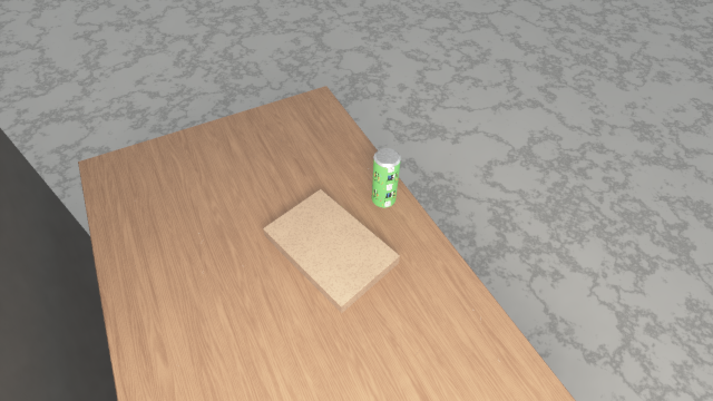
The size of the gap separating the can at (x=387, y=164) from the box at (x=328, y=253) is 7 cm.
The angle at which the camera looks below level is 51°.
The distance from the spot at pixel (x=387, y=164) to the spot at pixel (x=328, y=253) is 21 cm.
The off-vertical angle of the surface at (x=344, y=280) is 90°.
